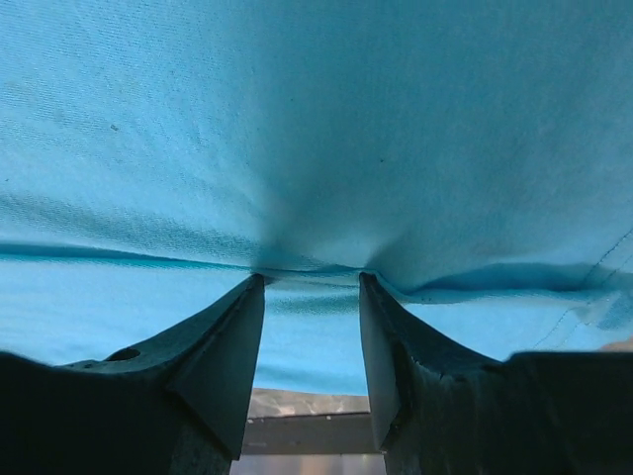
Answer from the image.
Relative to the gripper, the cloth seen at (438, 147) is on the right.
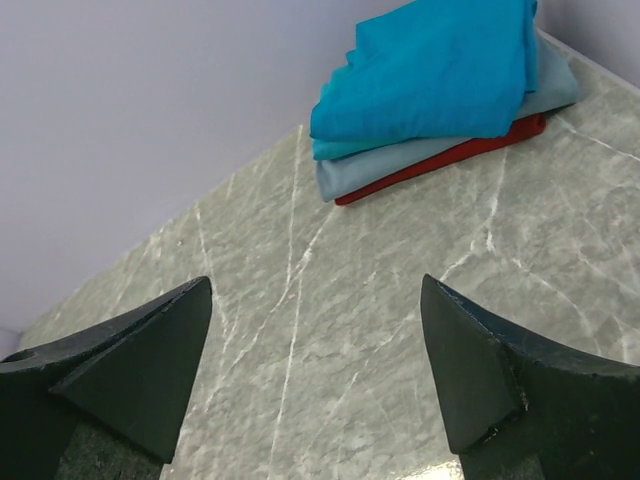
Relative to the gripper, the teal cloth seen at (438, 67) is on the right.
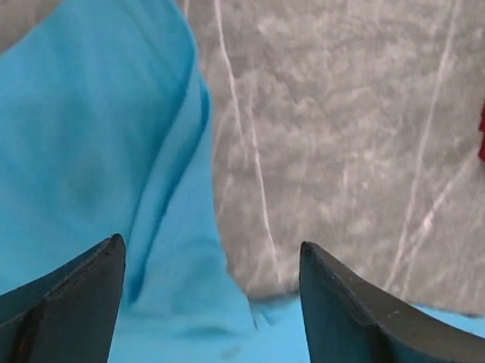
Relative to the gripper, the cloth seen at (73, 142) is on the left.
